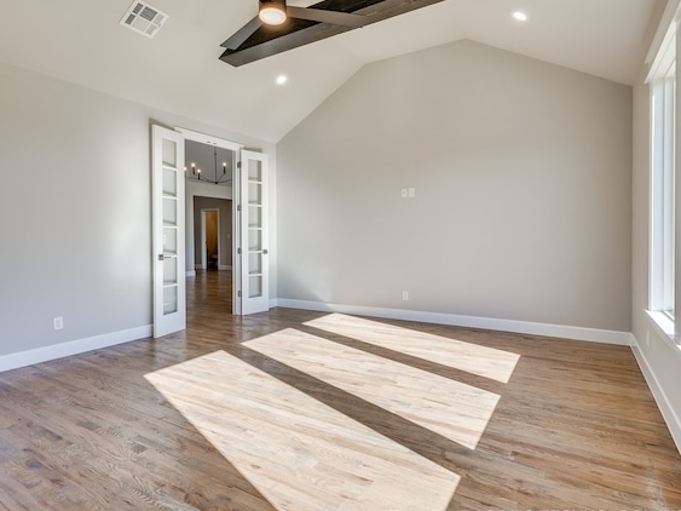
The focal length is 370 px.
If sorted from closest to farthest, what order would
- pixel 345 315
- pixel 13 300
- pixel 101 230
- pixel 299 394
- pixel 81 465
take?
pixel 81 465 → pixel 299 394 → pixel 13 300 → pixel 101 230 → pixel 345 315

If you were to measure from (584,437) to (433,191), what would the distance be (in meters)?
3.48

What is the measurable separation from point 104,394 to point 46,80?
3.07 m

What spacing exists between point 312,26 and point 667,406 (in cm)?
421

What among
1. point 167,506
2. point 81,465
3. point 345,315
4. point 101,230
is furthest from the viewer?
point 345,315

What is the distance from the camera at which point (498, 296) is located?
4.79 metres

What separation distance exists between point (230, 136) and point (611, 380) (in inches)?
217

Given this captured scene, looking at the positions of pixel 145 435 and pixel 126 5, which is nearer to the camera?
pixel 145 435

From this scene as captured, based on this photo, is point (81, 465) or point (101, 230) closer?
point (81, 465)

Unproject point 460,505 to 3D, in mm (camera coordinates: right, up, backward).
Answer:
(550, -1144, -1745)

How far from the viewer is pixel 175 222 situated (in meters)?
4.93

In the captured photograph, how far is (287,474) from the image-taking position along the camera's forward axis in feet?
6.54

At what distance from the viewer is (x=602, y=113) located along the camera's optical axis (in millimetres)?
4098

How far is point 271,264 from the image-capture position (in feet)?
21.4

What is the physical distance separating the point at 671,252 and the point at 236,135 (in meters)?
5.43

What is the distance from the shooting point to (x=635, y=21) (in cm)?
273

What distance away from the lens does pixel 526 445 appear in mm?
2237

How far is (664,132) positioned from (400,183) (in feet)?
9.91

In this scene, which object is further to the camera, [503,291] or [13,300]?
[503,291]

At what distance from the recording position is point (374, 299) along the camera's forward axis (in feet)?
18.8

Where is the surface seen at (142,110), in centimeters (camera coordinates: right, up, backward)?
(-239, 175, -447)

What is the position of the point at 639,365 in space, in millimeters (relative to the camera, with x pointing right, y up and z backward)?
(2775, -1013, -3466)

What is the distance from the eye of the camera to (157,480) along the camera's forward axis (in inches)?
76.9
